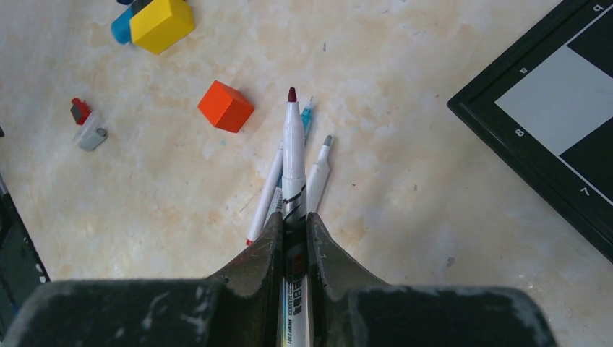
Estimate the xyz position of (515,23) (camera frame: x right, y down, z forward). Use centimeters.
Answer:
(11.1, -8.1, 16.5)

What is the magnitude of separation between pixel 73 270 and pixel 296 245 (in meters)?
0.319

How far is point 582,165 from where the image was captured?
5.18 inches

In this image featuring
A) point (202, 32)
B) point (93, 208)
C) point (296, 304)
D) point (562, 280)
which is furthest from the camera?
point (93, 208)

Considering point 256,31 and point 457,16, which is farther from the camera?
point 256,31

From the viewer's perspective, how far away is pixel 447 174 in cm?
17.4

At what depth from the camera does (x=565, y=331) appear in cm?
14.5

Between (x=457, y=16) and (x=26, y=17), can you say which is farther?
(x=26, y=17)

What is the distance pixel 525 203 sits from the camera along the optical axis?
0.513ft

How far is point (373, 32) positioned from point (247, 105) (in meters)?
0.099

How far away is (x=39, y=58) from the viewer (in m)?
0.395

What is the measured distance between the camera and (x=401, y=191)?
7.25 inches

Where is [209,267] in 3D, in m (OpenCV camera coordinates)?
(-0.076, 0.072, 0.244)

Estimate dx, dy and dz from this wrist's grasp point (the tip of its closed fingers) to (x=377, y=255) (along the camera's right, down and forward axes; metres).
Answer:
(0.046, 0.027, 0.038)

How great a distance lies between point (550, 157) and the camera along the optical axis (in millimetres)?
137

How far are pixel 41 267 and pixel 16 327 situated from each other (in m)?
0.431

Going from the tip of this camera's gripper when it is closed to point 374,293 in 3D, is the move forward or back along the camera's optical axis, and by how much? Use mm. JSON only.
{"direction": "back", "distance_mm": 112}

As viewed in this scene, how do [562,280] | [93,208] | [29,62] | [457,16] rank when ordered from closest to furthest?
[562,280] < [457,16] < [93,208] < [29,62]

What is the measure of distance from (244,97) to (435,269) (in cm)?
17.8

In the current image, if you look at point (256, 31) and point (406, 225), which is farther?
point (256, 31)

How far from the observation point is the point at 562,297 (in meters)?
0.147

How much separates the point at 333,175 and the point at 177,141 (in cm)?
14.9

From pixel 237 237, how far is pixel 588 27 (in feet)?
0.752

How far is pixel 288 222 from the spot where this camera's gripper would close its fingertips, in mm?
18

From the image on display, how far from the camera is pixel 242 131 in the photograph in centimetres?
24.0

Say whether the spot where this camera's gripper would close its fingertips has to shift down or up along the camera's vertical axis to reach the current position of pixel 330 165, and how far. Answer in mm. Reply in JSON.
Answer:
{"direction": "up", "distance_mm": 27}

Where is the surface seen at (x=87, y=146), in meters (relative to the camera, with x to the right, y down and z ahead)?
(-0.226, -0.030, 0.319)
